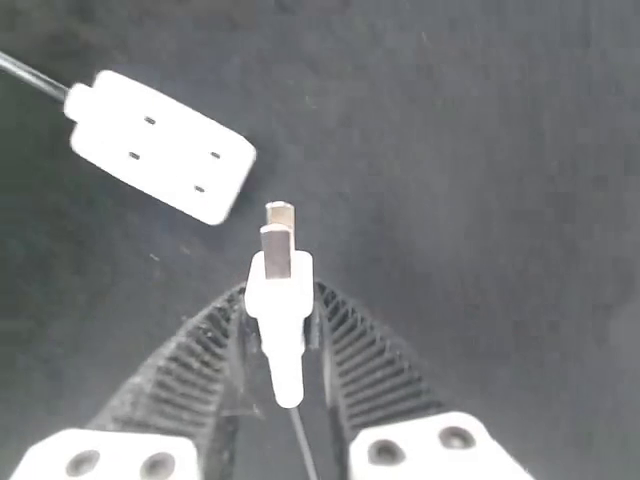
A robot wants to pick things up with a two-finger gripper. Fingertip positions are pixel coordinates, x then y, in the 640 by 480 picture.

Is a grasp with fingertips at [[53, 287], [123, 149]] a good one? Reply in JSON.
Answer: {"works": false, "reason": "finger_hits_object"}

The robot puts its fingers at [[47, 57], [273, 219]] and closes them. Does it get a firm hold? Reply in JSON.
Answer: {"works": true}

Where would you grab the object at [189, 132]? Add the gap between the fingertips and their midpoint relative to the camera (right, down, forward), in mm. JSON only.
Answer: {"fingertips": [[128, 215], [196, 73]], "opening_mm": 53, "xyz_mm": [-51, -29, 153]}

